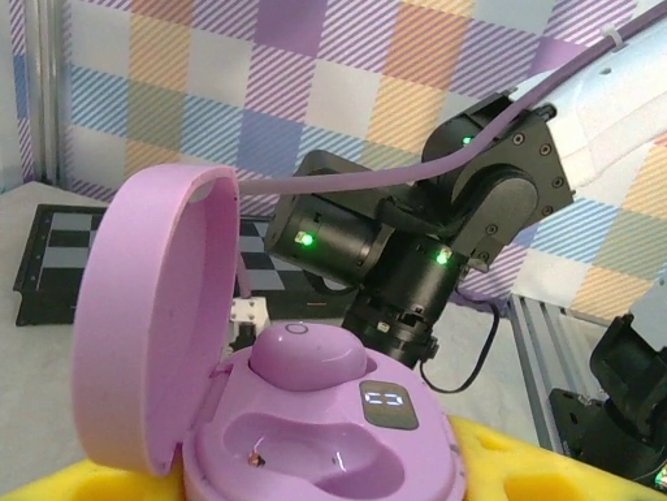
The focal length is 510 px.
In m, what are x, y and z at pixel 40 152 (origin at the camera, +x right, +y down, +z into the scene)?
(-0.447, -0.149, 0.764)

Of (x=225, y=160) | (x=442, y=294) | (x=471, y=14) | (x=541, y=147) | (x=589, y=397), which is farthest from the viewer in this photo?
(x=225, y=160)

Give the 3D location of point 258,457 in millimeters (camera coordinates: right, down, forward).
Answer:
(-10, 27, 67)

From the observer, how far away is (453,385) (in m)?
0.536

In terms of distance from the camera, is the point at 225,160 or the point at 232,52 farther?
the point at 225,160

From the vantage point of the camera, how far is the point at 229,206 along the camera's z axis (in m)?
0.089

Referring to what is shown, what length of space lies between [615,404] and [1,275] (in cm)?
60.2

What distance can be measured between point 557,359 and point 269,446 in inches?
24.79

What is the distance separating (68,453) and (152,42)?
0.554 meters

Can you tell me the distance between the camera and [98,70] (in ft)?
2.387

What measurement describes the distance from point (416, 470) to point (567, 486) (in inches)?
0.80

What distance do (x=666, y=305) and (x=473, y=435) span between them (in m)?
0.388

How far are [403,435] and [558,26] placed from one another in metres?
0.670

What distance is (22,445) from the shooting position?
0.359m

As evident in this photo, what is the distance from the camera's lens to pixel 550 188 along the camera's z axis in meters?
0.286

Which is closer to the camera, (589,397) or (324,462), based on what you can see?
(324,462)

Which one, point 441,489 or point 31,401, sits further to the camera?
point 31,401

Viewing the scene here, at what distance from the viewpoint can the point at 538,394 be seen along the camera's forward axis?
21.69 inches

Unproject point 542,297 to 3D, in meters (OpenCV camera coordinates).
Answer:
(0.306, 0.069, 0.753)

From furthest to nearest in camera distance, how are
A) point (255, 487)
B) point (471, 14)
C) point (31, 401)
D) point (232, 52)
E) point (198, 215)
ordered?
1. point (232, 52)
2. point (471, 14)
3. point (31, 401)
4. point (198, 215)
5. point (255, 487)

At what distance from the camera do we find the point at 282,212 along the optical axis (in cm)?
30.5

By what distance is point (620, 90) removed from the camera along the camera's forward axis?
273mm

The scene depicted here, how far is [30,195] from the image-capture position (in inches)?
27.23
